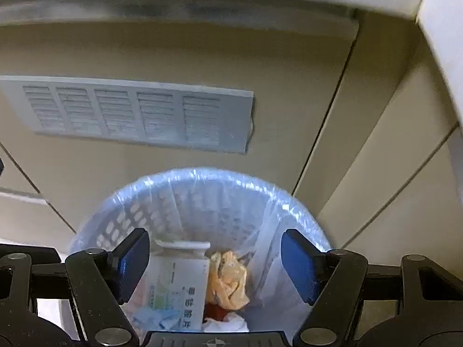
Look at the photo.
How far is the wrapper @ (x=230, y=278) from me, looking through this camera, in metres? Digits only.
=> 0.407
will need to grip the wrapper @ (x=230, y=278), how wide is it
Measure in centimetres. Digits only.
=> 4.8
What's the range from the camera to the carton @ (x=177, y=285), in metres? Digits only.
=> 0.382
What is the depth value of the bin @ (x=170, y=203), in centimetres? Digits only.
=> 35.3
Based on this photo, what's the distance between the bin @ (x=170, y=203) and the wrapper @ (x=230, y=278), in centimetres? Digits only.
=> 13.2
